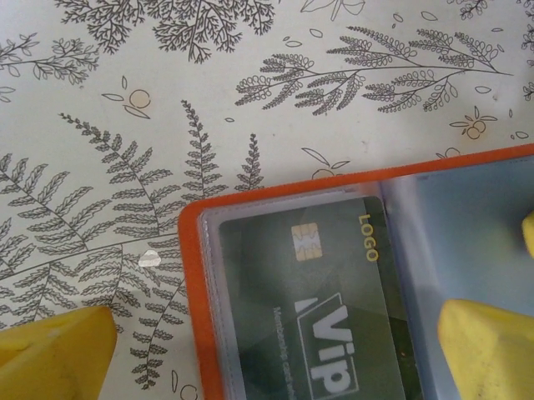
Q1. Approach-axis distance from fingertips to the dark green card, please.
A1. 8 mm

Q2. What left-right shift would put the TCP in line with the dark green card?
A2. 14 mm to the right

